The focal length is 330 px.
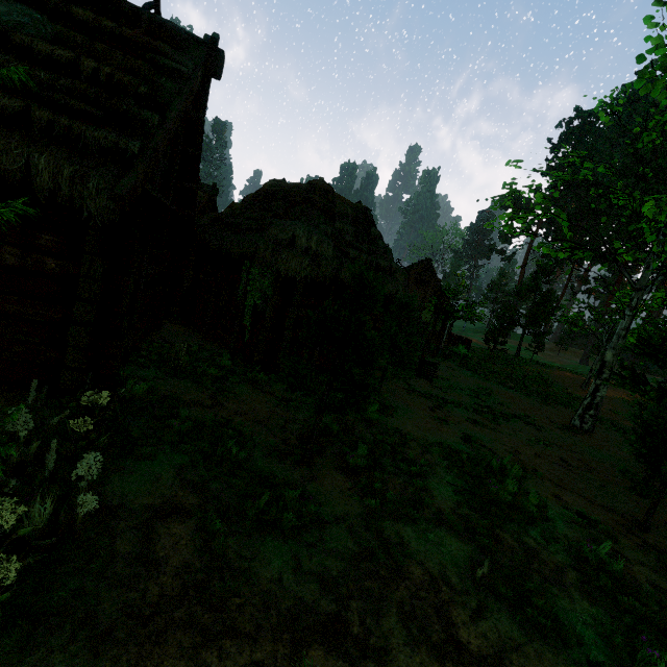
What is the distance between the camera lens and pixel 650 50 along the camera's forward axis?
961 centimetres

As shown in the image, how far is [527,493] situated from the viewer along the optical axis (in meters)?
7.24

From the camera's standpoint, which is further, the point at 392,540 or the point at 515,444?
the point at 515,444

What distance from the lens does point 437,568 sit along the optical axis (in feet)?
14.7

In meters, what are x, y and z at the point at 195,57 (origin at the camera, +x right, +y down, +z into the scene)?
(-3.24, -6.47, 7.82)

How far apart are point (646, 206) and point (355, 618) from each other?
525 inches

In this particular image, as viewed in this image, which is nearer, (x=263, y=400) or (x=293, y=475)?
(x=293, y=475)

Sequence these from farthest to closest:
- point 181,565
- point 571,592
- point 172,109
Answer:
point 172,109, point 571,592, point 181,565

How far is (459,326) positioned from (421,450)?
60.7 m

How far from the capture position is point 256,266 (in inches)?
434

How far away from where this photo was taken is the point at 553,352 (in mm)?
49250

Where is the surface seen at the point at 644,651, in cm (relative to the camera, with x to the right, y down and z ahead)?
(350, 358, 375)

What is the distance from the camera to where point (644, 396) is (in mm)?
9797

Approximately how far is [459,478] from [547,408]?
11655 millimetres

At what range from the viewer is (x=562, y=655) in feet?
12.1

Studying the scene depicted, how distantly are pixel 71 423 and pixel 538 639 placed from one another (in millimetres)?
6059

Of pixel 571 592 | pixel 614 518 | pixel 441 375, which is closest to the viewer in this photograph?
pixel 571 592

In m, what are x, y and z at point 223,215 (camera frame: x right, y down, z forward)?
(-4.33, -4.66, 13.12)

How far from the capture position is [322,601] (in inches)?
140

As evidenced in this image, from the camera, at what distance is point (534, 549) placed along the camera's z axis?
5422 millimetres

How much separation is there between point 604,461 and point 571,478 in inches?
135

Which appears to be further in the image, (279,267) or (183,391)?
(279,267)

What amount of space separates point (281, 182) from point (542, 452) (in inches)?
520
